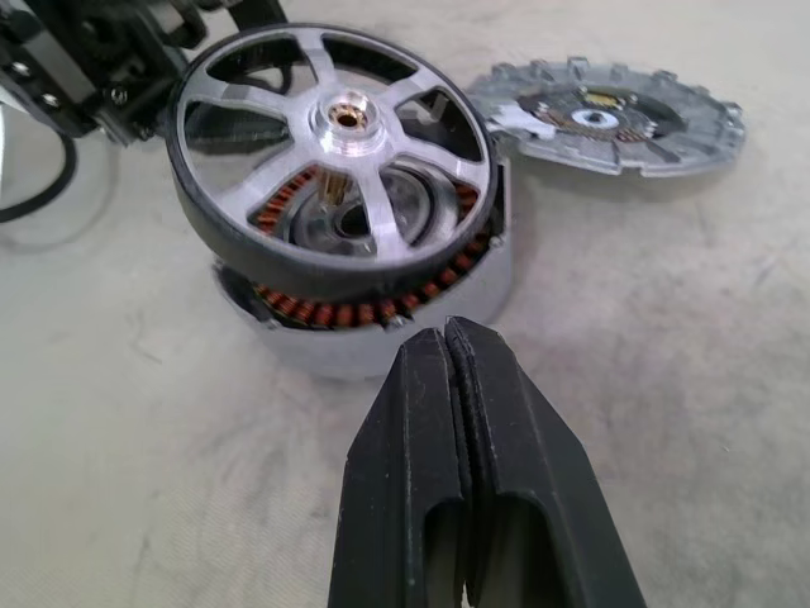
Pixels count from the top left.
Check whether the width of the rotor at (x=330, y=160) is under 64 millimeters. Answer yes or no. No
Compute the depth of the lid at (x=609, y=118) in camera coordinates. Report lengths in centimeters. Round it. 17 centimeters from the camera.
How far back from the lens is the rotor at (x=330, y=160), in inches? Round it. About 5 inches from the camera.
